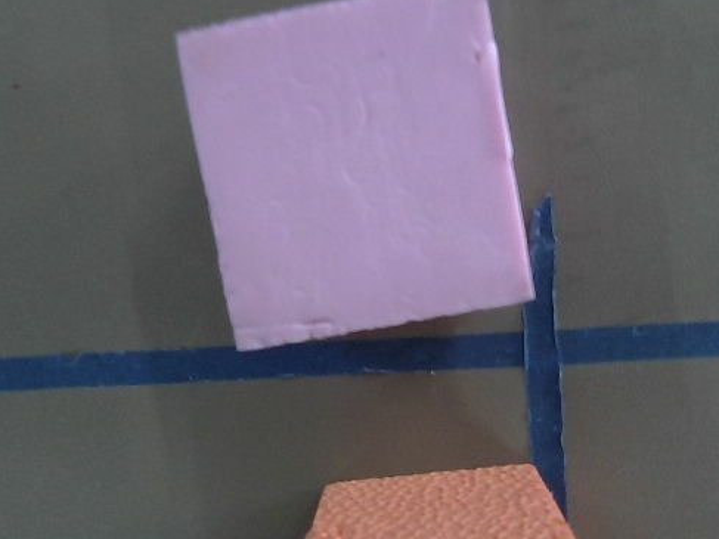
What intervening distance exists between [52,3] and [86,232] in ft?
0.218

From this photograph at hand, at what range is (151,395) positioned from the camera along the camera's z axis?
0.199 metres

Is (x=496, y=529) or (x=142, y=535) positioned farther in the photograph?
(x=142, y=535)

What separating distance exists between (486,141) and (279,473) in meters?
0.116

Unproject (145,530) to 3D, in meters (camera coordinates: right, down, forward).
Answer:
(-0.062, 0.075, 0.200)

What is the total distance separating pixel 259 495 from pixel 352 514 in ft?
0.125

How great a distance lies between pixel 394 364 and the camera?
0.627ft

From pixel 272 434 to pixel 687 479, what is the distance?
117 mm

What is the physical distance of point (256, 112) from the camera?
0.439 feet

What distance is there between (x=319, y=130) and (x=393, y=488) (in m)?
0.103

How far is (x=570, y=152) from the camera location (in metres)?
0.187

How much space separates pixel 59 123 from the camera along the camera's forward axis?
0.655 ft

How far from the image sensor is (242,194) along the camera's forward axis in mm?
136

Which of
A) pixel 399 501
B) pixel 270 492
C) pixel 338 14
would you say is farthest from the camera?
pixel 270 492

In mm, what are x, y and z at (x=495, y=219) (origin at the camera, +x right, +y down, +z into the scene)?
(27, -10, 135)

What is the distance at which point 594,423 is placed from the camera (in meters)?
0.191

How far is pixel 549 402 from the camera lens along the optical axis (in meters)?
0.190

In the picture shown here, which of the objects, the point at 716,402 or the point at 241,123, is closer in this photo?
the point at 241,123

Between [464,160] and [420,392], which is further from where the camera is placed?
[420,392]

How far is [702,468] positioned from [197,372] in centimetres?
14.5

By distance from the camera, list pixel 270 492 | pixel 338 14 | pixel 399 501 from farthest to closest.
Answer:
pixel 270 492 → pixel 399 501 → pixel 338 14

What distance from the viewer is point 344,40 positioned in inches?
5.19

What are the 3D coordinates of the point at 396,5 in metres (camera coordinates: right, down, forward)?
(0.007, -0.051, 0.131)
